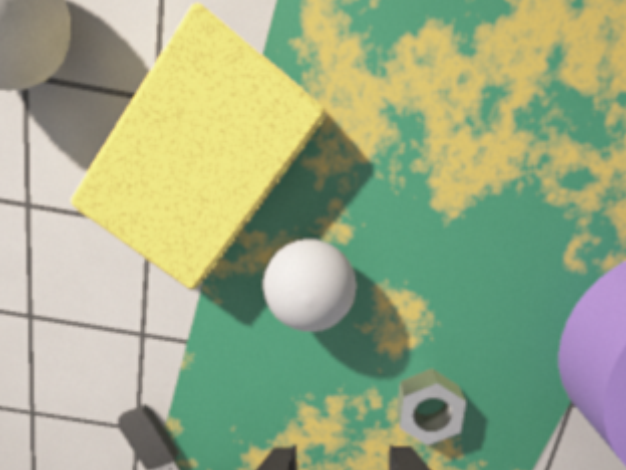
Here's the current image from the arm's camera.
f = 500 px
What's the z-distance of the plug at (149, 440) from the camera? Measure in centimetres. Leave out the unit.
26.9

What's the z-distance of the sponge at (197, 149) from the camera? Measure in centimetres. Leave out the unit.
21.9

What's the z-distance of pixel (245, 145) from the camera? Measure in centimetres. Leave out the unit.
21.8

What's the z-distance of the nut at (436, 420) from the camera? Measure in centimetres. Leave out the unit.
25.9

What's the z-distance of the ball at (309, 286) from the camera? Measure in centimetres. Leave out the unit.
21.1

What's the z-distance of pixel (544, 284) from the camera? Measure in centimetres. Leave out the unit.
24.8

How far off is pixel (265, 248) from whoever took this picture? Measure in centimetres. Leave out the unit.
25.2

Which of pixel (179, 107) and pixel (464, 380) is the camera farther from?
pixel (464, 380)

